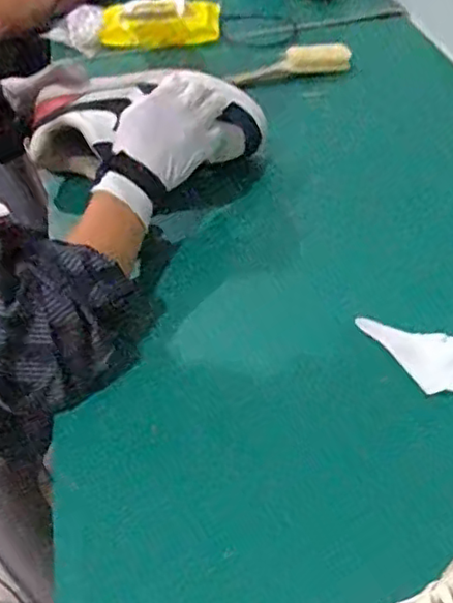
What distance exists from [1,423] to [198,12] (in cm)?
75.6

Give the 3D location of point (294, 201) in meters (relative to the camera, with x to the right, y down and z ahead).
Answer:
(0.080, -0.111, 0.765)

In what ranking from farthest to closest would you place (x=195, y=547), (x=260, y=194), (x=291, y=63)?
(x=291, y=63), (x=260, y=194), (x=195, y=547)

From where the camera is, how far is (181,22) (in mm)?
1129

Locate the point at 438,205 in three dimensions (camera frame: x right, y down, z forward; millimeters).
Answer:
(241, -106, 739)

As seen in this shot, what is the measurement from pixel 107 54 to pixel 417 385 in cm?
84.4

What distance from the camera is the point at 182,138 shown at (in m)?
0.707

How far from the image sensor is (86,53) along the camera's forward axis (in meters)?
1.150

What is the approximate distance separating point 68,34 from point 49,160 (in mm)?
421

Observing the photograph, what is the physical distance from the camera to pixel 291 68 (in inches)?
39.23

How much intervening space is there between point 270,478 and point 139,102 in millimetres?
441

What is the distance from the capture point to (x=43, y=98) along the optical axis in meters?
0.850

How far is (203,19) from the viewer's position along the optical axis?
1.163m

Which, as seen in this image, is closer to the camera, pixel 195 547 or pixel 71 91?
pixel 195 547

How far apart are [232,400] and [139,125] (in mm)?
339

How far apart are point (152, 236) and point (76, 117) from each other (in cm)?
17.4

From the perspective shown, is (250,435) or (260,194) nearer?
(250,435)

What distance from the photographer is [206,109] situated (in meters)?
0.733

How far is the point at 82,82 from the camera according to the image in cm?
82.1

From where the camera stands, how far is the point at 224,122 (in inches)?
30.05

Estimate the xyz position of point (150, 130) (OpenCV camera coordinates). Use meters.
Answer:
(-0.075, -0.171, 0.712)

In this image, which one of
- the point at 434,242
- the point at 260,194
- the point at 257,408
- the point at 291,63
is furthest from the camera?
the point at 291,63
